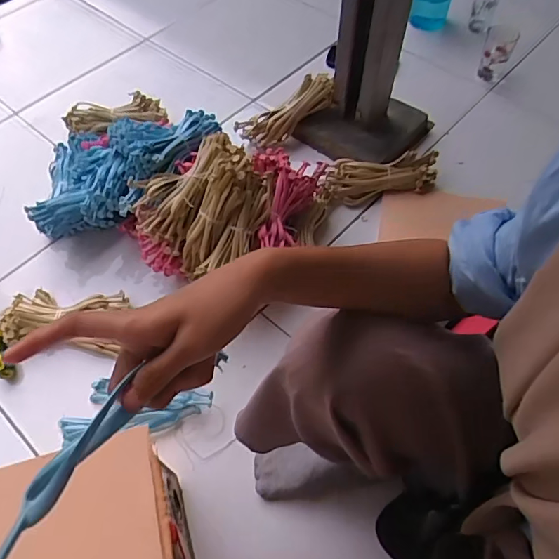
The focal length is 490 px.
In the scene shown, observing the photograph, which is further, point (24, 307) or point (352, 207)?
point (352, 207)

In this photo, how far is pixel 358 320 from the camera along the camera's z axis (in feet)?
1.225

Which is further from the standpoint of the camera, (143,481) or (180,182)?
(180,182)

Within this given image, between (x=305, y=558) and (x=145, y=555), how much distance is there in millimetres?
269

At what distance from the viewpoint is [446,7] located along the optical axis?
116.7cm

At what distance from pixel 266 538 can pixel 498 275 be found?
20.41 inches

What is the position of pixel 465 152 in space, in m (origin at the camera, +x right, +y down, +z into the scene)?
(0.381, -0.260, 0.998)

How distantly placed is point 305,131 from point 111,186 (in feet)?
1.344

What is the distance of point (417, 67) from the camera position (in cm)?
108.9

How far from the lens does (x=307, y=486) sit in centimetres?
65.7

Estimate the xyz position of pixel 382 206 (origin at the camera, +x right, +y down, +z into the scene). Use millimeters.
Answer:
(194, -138, 921)

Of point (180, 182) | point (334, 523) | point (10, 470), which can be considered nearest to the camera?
point (10, 470)

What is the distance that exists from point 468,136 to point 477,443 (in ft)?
2.633

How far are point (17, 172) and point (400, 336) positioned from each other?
105.3 centimetres

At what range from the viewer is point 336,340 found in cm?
36.4

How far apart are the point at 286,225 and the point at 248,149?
256 millimetres

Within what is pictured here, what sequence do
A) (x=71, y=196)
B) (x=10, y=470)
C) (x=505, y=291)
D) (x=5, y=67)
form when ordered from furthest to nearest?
(x=5, y=67)
(x=71, y=196)
(x=10, y=470)
(x=505, y=291)

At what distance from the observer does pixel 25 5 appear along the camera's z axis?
1399mm

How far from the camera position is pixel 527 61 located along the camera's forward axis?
1105mm

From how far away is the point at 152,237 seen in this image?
0.761m

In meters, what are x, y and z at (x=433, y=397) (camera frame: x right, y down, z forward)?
(0.119, 0.090, 0.376)

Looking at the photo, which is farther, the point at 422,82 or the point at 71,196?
the point at 422,82

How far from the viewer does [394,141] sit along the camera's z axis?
988 millimetres
